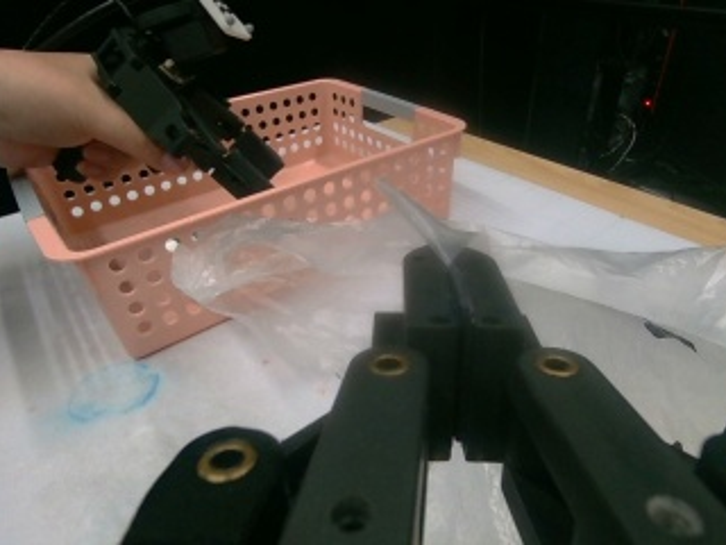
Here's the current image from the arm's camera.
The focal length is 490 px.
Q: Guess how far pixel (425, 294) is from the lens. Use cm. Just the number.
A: 9.3
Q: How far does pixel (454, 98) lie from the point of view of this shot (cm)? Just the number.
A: 147.1
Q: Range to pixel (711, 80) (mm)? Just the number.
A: 1512
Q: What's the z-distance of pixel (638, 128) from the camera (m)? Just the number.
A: 1.763
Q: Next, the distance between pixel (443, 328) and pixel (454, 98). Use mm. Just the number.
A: 1512
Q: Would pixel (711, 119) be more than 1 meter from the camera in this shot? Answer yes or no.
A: Yes.
